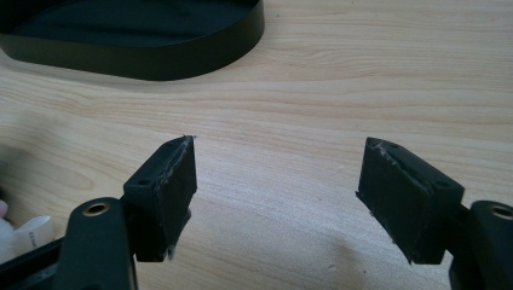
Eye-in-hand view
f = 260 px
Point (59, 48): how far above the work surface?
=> Its height is 0.8 in.
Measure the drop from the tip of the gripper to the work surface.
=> The tips are 1.2 in up.
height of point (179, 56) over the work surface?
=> Its height is 0.8 in.
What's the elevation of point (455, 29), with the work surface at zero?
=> It's 0.0 in up.
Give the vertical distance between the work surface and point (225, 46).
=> It's 0.6 in up.
